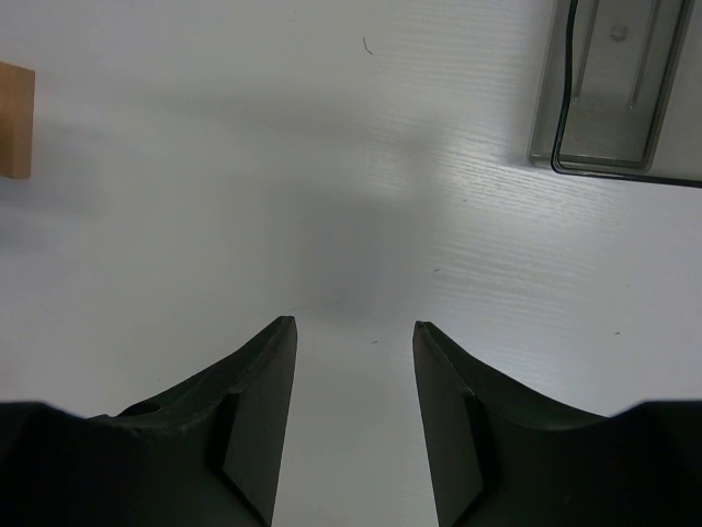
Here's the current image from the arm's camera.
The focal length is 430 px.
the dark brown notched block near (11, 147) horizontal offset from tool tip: left by 9.2 inches
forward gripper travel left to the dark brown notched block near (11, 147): 6.9 inches
